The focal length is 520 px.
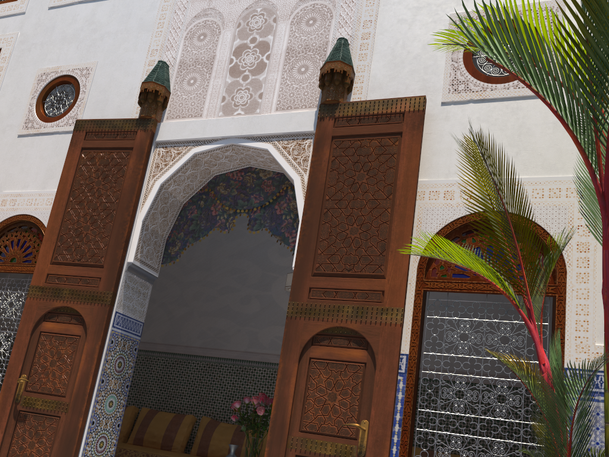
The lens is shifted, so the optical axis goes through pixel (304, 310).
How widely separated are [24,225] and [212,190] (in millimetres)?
1286

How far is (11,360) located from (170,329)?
2.61m

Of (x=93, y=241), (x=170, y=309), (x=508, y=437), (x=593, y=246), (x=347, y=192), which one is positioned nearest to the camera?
(x=593, y=246)

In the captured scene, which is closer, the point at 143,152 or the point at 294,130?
the point at 294,130

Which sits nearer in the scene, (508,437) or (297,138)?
(297,138)

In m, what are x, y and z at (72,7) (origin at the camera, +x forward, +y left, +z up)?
(3.91, 1.74, 2.27)

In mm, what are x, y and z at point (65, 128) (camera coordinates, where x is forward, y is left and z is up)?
(3557, 1630, 1242)

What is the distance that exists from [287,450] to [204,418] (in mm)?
2788

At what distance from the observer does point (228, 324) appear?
5398 millimetres

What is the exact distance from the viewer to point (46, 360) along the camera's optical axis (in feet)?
9.75

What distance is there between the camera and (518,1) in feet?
8.92

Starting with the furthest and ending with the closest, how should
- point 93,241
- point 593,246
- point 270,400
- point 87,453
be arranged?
point 270,400 > point 93,241 > point 87,453 > point 593,246

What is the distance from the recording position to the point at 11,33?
13.3 ft

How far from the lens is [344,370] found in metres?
2.43

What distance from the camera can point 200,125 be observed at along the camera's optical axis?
10.4 feet

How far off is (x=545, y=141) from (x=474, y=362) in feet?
7.94

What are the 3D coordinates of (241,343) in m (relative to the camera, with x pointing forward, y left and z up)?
(5.29, 0.64, -0.33)

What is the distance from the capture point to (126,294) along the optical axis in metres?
3.08

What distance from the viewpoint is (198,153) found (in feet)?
10.3

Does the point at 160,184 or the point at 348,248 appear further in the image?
the point at 160,184

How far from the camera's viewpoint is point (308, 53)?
3.06 m

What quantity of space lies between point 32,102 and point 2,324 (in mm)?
3595

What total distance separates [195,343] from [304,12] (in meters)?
3.35
